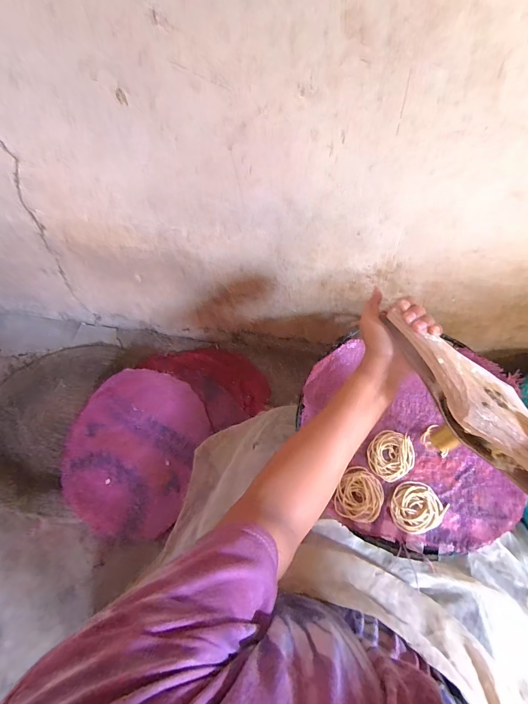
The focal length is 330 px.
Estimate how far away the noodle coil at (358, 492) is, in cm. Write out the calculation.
Endpoints: (365, 468), (346, 519)
True size ≈ 7.8 cm
Size in the image = √((365 - 346)² + (519 - 468)²) = 54 px
Depth = focal length · true size / size in the image = 330 · 7.8 / 54 = 47.7 cm
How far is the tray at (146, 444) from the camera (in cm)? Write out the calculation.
Endpoints: (136, 369), (136, 539)
True size ≈ 39.5 cm
Size in the image = 539 - 369 = 170 px
Depth = focal length · true size / size in the image = 330 · 39.5 / 170 = 76.7 cm
